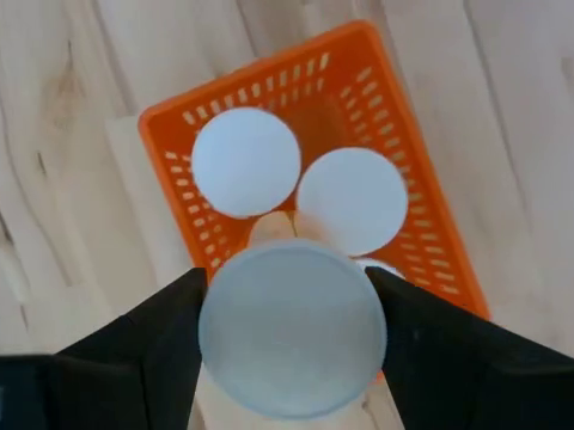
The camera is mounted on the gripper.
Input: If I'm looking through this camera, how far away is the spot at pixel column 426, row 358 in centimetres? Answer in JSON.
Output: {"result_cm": 7.6}
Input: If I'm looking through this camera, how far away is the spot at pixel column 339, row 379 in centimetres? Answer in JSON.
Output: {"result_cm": 8.9}
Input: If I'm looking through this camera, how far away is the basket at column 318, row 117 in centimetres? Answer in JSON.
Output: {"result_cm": 22.5}
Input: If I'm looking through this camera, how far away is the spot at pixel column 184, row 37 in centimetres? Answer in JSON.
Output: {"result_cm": 22.1}
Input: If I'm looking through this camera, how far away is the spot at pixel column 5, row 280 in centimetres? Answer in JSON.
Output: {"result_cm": 22.0}
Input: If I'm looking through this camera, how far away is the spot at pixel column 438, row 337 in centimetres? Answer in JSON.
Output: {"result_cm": 7.2}
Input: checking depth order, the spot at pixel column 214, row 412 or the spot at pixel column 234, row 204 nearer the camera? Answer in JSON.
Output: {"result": "spot at pixel column 234, row 204"}
